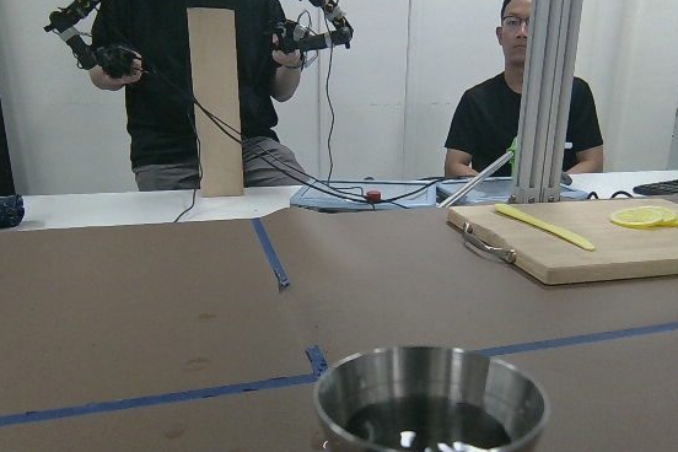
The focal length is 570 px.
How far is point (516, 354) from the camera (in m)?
0.399
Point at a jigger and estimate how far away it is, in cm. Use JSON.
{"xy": [432, 429], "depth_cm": 22.0}
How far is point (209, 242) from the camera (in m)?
0.626
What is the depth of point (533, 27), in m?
0.742
